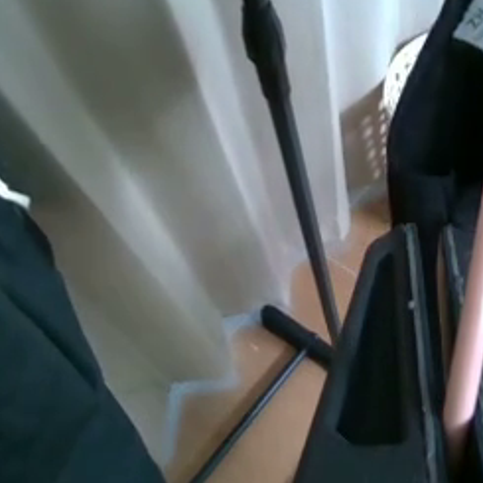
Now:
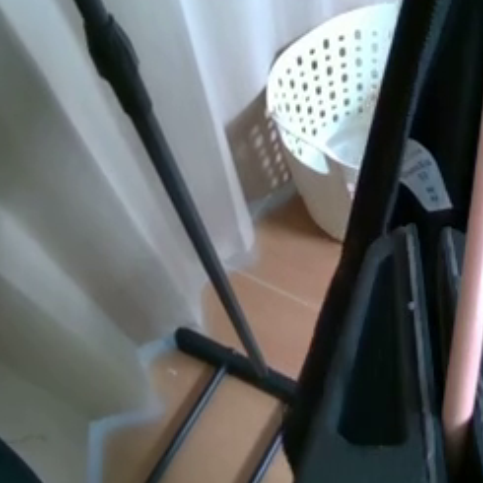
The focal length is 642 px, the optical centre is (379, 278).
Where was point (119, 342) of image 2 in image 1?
[209, 311]
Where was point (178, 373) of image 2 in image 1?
[259, 349]
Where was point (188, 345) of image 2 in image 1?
[272, 323]
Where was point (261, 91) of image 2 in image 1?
[378, 84]
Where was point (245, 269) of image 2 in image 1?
[337, 256]
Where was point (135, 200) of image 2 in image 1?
[248, 178]
